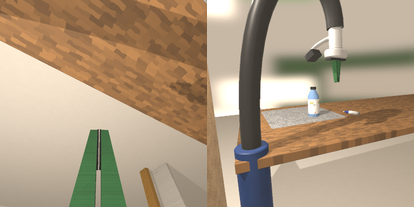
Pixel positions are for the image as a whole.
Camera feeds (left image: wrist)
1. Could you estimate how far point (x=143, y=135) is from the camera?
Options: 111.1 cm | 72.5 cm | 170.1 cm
170.1 cm
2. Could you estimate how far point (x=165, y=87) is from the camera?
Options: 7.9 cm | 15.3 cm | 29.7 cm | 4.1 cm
29.7 cm
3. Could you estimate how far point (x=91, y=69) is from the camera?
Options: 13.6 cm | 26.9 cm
26.9 cm
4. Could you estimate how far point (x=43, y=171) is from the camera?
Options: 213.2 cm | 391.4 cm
213.2 cm
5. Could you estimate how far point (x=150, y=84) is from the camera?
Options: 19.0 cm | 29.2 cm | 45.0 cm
29.2 cm
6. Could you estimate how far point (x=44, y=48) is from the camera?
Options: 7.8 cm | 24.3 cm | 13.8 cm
24.3 cm
